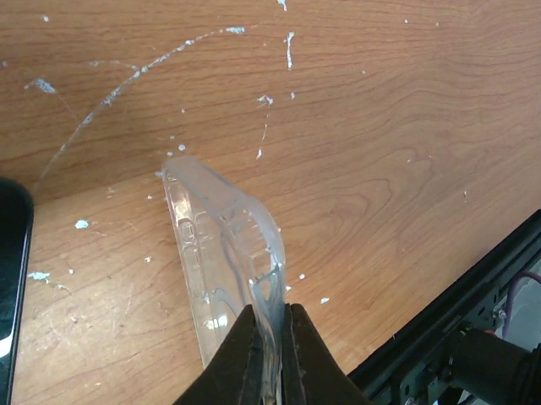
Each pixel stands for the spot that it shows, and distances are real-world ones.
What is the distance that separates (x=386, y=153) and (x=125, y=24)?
19.1 cm

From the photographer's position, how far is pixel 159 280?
0.534ft

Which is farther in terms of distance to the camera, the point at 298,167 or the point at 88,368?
the point at 298,167

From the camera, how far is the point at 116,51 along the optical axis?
13.6 centimetres

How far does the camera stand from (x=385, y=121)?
9.57 inches

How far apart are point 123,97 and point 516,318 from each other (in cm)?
56.0

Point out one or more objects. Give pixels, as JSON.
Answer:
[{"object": "clear case", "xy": [221, 237]}]

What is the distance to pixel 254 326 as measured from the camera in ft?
0.25

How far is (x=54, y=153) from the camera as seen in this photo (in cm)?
13.0

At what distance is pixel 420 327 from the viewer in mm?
325

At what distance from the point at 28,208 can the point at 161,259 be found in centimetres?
6.1

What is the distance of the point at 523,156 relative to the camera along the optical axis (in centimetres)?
40.8

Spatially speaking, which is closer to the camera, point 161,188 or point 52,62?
point 52,62

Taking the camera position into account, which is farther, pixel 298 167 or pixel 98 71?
pixel 298 167

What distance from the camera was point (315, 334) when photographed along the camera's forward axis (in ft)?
0.24

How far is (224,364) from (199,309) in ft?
0.39

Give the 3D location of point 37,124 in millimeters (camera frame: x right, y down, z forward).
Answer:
(-88, -30, 125)

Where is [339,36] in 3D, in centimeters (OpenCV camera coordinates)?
(4.5, -10.4, 20.5)
